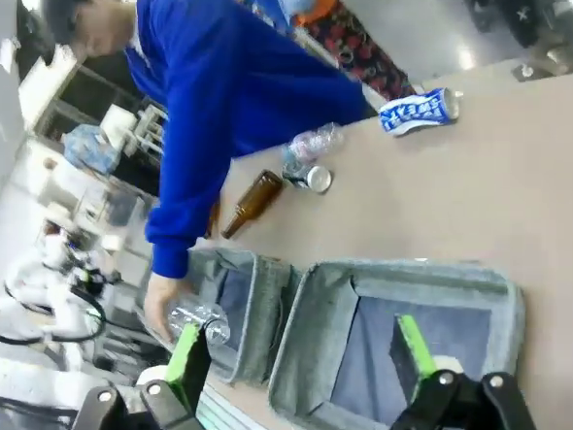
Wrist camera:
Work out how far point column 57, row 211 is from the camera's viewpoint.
approximately 512.6 cm

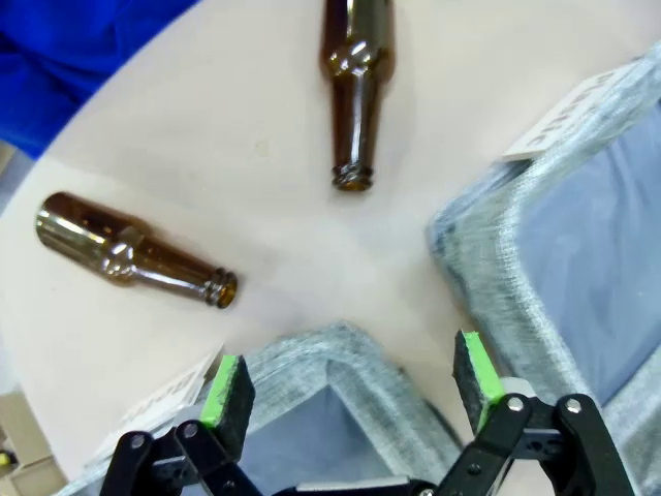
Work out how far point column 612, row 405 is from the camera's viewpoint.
approximately 20.0 cm

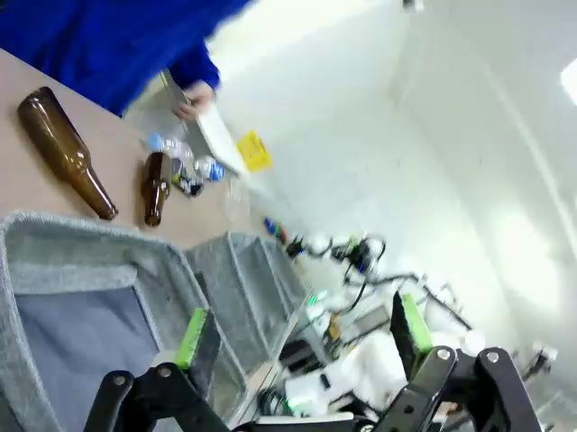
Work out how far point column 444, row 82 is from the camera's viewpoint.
approximately 230.1 cm

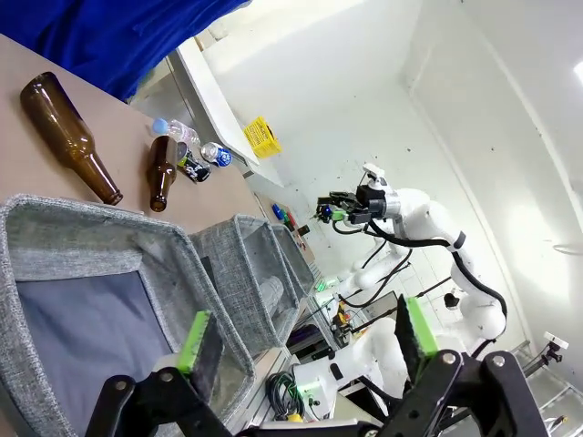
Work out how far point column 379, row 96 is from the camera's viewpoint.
approximately 334.3 cm

